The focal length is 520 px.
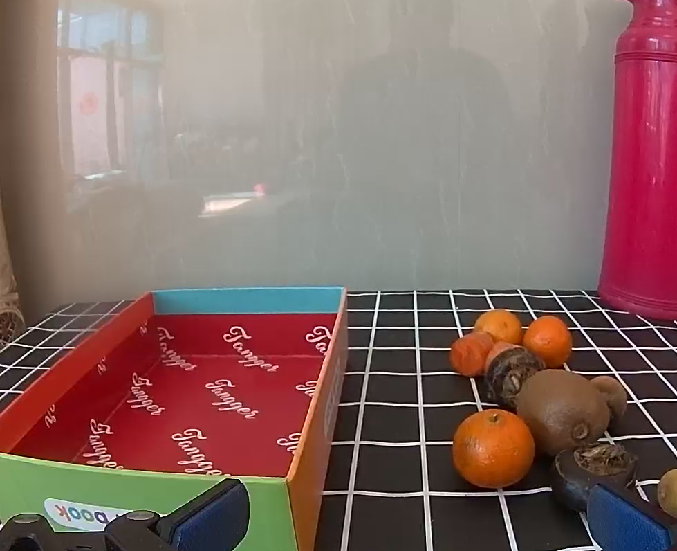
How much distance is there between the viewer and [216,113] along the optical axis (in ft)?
1.911

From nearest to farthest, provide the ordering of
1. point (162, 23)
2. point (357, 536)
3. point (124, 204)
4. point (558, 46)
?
point (357, 536) → point (558, 46) → point (162, 23) → point (124, 204)

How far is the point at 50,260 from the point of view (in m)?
0.651

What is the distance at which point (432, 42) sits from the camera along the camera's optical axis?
53.6 centimetres

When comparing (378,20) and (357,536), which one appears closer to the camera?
(357,536)

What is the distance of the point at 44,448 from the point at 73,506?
84 mm

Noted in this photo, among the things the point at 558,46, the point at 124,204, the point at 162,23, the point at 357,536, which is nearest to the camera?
the point at 357,536

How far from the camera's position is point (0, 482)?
0.188 meters

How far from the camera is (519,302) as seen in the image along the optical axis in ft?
1.687

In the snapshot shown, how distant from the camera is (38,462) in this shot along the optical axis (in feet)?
0.593

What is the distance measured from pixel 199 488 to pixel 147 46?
572mm

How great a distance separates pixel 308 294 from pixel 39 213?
48.1cm

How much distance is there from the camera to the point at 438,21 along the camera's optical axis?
1.733 feet

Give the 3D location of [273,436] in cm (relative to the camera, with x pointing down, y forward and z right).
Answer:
(9.4, 29.8, -4.1)

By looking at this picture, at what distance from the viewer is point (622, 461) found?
0.207 metres

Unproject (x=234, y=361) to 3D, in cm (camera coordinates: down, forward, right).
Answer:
(6.6, 40.3, -8.4)

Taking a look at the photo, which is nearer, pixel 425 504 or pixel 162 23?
pixel 425 504

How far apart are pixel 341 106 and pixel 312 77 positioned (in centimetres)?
4.9

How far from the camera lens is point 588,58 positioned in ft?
1.685

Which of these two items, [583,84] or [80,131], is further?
[80,131]

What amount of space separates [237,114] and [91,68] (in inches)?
8.78

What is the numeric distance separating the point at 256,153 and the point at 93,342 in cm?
33.3

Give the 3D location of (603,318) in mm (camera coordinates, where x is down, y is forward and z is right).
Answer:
(36, 465, 261)
